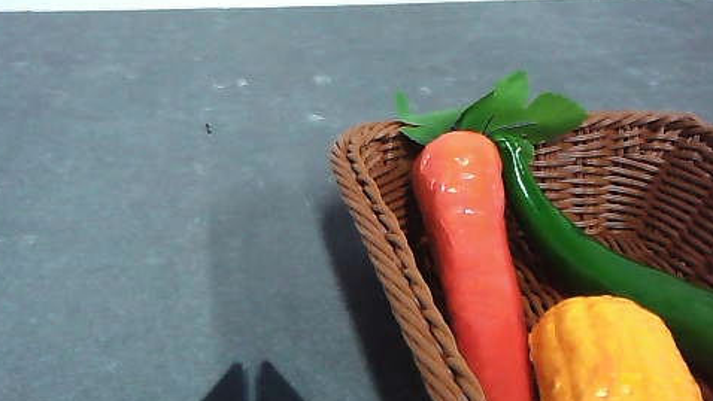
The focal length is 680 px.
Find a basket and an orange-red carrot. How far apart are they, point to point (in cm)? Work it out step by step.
Basket: pixel (634, 176), depth ≈ 34.9 cm
Orange-red carrot: pixel (458, 184), depth ≈ 29.1 cm
Difference in the image plane ≈ 10.7 cm
Depth difference = 34.9 - 29.1 = 5.8 cm
Straight-line distance = √(difference in the image plane² + depth difference²) = √(10.7² + 5.8²) = 12.2 cm
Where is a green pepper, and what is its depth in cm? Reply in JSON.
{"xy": [580, 261], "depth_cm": 29.4}
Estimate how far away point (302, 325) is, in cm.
31.0
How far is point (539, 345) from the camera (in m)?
0.238
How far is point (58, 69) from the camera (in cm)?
57.1
